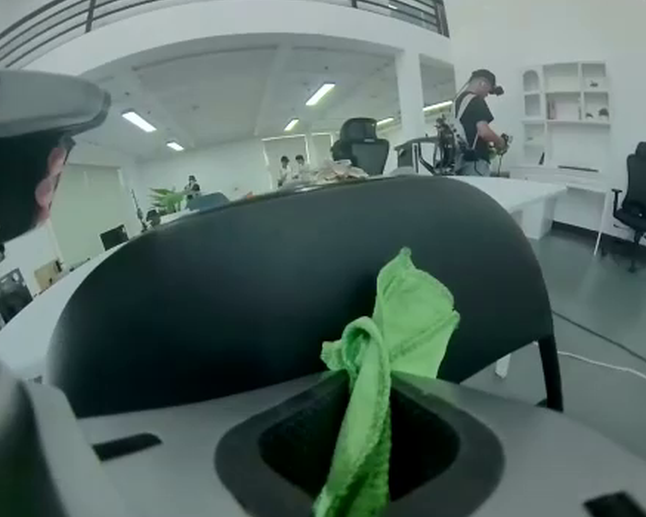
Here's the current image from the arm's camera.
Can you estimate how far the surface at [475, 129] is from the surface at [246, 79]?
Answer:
roughly 3.34 m
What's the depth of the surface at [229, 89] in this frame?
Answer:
roughly 3.07 m
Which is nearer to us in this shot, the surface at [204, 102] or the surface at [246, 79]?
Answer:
the surface at [246, 79]
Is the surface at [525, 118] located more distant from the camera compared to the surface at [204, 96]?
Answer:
nope
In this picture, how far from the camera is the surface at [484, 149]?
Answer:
roughly 1.25 m
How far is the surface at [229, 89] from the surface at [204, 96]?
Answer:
roughly 0.45 m
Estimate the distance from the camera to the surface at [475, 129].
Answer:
roughly 1.21 m
